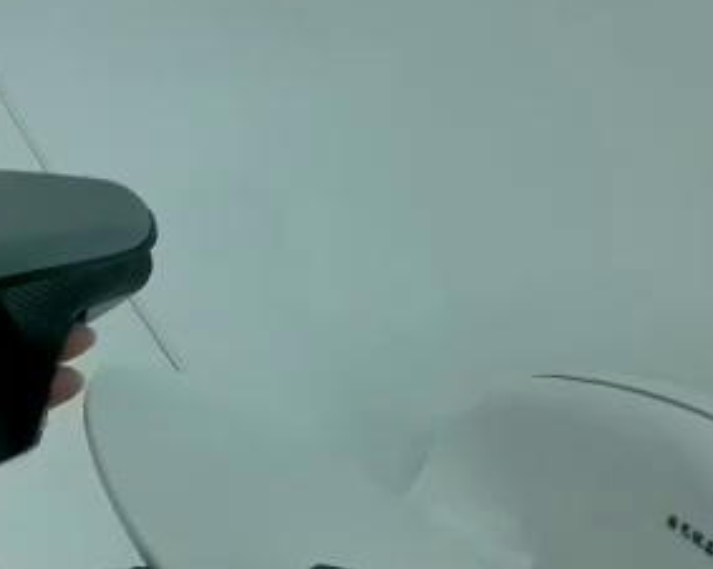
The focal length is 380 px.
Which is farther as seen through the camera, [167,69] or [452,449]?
[167,69]

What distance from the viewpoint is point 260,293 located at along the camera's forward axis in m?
0.895

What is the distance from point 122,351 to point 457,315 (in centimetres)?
82.7

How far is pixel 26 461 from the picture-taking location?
64.7 cm

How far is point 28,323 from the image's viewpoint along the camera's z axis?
99mm

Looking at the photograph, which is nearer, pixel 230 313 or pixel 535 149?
pixel 535 149

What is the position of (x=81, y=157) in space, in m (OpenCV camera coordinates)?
(-0.647, -0.356, 0.786)

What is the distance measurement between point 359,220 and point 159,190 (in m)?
0.494

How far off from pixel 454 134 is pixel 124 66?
0.819 metres

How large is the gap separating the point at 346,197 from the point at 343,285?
0.726ft

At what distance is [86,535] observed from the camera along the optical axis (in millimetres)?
677

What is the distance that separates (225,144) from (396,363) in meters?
0.697

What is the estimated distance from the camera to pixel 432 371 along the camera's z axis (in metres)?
1.022

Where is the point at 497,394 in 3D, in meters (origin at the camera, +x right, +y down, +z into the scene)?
(0.154, 0.110, 0.407)

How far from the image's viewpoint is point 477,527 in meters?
0.378

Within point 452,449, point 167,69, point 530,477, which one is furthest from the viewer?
point 167,69

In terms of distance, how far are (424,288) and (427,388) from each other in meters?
0.262

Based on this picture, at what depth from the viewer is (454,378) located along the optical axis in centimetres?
104.3

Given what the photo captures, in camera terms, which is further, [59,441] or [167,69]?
[167,69]

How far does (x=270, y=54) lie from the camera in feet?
3.180

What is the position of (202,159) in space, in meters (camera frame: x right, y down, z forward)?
(-0.355, -0.319, 0.883)

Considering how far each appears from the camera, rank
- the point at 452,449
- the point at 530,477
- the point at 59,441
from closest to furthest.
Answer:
the point at 530,477 < the point at 452,449 < the point at 59,441

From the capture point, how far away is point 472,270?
0.914 metres
